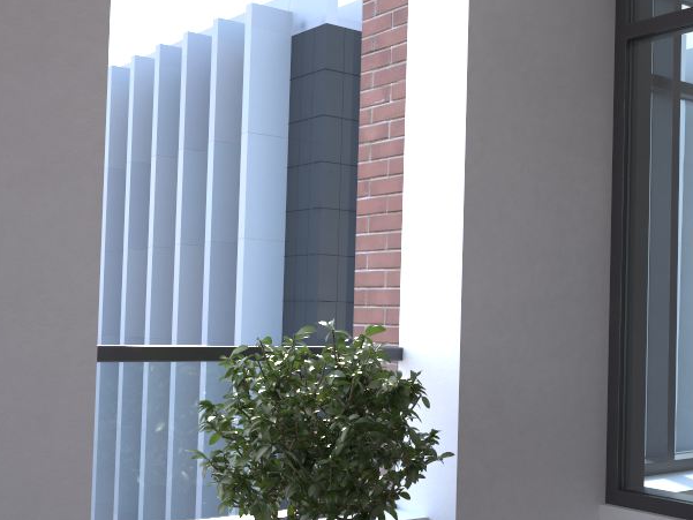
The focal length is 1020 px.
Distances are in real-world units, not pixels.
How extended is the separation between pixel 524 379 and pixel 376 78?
1319mm

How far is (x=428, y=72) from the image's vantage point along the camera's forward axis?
380 cm

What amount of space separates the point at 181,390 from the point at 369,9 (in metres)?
1.75

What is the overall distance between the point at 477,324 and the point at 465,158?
0.59 m

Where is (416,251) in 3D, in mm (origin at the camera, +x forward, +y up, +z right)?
(3790, 30, 262)

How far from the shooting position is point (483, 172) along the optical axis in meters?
3.65

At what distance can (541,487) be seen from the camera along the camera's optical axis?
3769 millimetres

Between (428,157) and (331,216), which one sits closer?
(428,157)

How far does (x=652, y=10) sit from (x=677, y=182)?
70cm

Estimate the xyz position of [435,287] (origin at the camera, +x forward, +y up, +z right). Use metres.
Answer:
(3.69, -0.10, 0.32)

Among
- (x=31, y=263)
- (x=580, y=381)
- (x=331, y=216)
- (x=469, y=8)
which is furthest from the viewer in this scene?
(x=331, y=216)

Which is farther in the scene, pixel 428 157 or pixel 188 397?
pixel 428 157

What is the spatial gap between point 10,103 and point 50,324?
579mm

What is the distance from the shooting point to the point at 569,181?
154 inches

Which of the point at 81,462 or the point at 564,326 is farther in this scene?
the point at 564,326

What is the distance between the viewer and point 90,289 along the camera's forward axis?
281 cm

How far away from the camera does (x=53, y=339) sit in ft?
9.04

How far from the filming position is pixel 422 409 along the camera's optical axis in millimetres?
3708

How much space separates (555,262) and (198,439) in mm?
1478

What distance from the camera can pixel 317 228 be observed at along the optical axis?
210ft

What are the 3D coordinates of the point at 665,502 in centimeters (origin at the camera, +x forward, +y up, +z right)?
(373, -91, 119)

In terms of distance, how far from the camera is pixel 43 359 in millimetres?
2738

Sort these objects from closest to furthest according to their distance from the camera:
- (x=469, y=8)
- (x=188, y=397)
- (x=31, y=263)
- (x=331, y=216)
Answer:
1. (x=31, y=263)
2. (x=188, y=397)
3. (x=469, y=8)
4. (x=331, y=216)
